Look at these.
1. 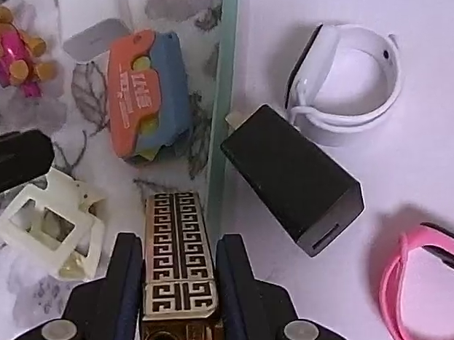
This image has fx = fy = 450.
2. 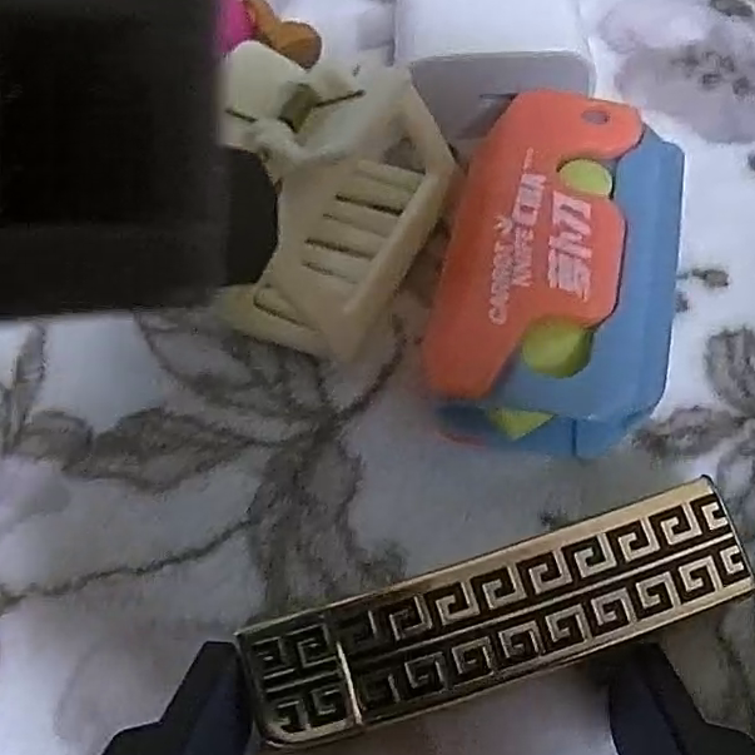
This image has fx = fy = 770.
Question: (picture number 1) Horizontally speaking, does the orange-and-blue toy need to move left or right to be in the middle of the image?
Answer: Right.

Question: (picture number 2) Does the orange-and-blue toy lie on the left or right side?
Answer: Right.

